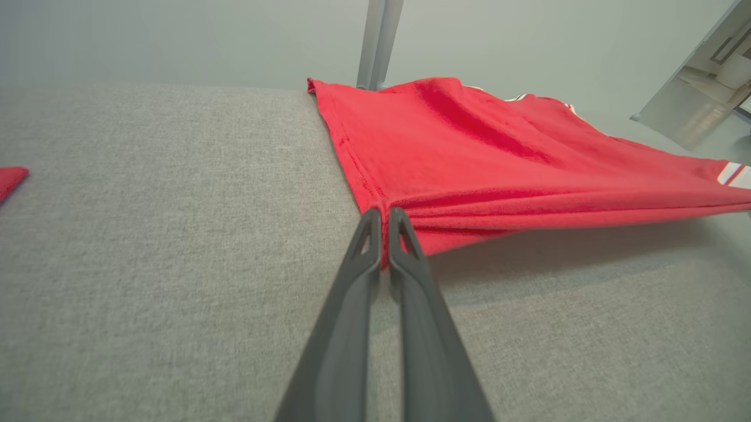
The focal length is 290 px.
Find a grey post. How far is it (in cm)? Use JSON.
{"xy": [378, 41], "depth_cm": 59.0}
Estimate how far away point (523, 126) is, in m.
0.294
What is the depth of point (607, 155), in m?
0.281
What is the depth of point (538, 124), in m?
0.320
